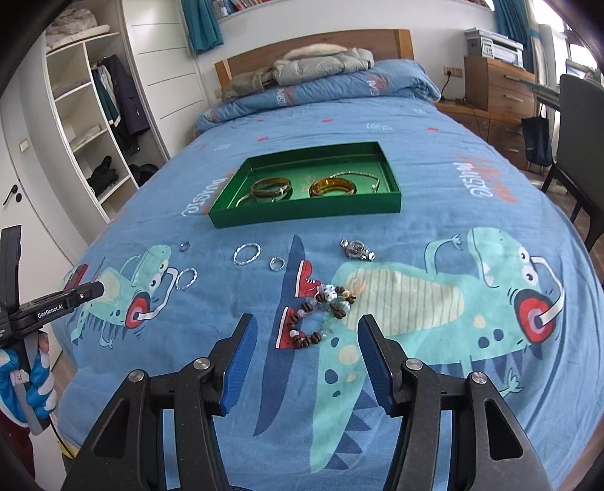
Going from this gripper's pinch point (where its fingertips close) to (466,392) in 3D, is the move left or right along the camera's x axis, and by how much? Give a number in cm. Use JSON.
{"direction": "right", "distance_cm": 5.5}

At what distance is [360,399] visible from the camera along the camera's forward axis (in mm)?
171

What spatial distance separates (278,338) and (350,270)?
10.9 cm

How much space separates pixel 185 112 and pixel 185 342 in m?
1.937

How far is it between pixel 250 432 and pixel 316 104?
1.401 meters

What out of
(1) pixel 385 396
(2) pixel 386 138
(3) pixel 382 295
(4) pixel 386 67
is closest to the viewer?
(1) pixel 385 396

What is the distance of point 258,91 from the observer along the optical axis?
1160mm

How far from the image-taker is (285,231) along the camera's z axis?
0.328 metres

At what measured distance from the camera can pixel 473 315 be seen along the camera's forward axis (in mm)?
188

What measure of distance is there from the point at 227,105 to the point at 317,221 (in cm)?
139.8

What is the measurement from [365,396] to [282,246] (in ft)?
0.690

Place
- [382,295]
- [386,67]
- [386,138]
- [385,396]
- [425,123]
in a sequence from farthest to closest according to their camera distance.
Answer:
1. [386,67]
2. [425,123]
3. [386,138]
4. [382,295]
5. [385,396]

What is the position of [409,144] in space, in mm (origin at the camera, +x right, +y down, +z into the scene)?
(256, -283, 494)

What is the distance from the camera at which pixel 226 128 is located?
44.31 inches

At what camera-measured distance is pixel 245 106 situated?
3.959ft

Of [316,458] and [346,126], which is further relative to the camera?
[346,126]

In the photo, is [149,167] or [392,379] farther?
[149,167]

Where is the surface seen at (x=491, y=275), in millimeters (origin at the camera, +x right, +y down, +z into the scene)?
(215, 20, 209)

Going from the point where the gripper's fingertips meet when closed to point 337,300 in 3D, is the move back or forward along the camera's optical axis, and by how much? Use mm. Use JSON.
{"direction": "forward", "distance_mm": 112}

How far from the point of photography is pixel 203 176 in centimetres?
58.4

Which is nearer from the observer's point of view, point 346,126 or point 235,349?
point 235,349

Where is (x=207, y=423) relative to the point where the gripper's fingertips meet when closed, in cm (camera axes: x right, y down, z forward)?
(-2.8, 0.8, -8.3)

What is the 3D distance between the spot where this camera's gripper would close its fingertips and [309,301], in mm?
116

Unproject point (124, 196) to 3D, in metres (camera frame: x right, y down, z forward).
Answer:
(-1.288, -0.430, 1.224)

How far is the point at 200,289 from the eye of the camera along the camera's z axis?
11.67 inches

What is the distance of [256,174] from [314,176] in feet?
0.495

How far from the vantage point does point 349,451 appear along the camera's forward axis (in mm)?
144
